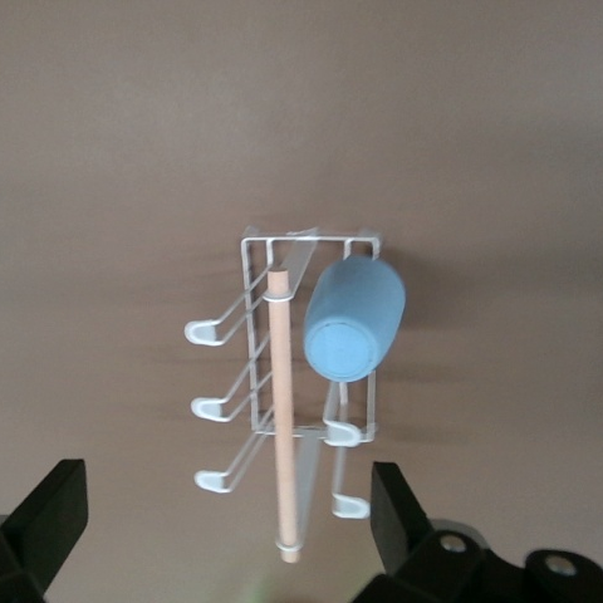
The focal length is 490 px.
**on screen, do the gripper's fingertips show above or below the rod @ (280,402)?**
below

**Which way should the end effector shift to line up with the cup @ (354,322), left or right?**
right

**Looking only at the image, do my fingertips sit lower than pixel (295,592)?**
no

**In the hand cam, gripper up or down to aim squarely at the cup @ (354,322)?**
up

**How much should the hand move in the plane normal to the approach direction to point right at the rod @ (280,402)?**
right 2.6 centimetres, down 2.2 centimetres

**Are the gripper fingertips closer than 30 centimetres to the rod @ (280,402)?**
yes

